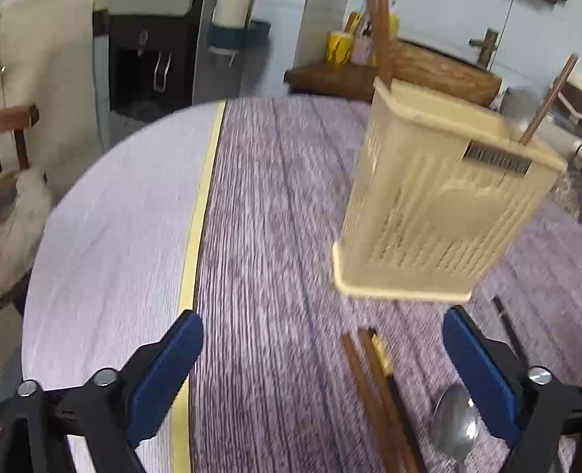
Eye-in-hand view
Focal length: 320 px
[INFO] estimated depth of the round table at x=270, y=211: 312 mm
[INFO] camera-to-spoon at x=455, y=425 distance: 156 mm
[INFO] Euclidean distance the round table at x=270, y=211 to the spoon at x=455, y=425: 244 mm
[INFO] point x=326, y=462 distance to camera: 152 mm
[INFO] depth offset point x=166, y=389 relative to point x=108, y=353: -98 mm
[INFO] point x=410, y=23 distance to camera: 894 mm
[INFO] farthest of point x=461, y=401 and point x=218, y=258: point x=218, y=258
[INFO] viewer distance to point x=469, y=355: 83 mm
